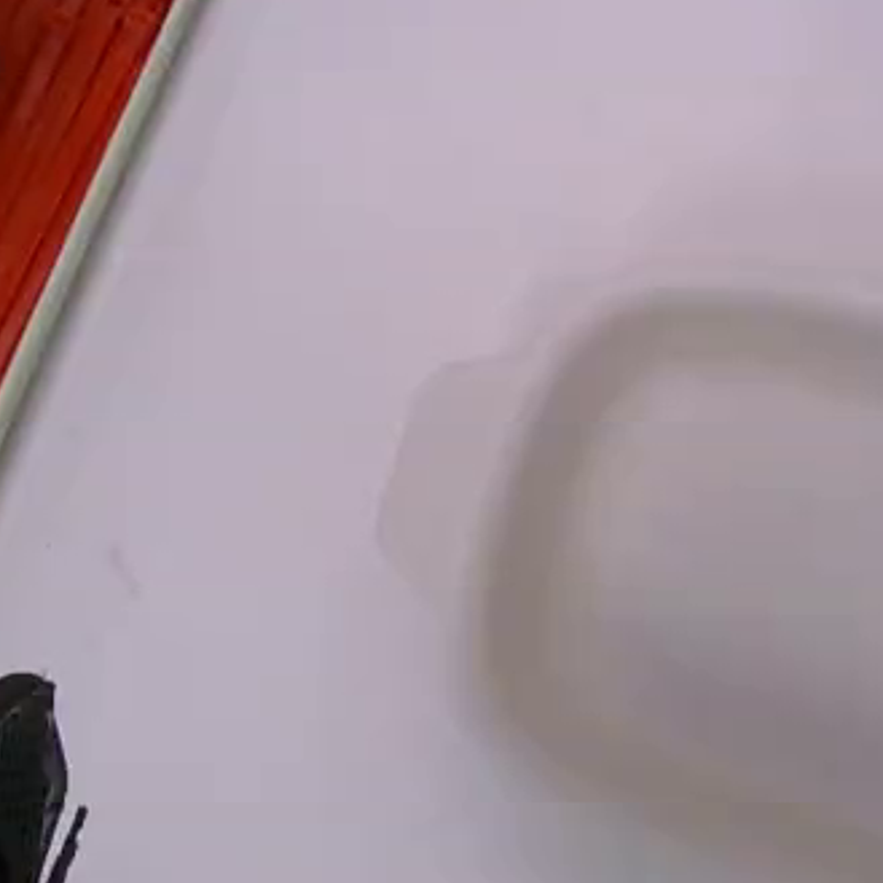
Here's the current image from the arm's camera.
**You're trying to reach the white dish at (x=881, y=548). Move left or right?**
right

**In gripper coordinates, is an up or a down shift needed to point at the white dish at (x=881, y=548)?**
down

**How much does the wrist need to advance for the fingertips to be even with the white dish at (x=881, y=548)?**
0.163 m

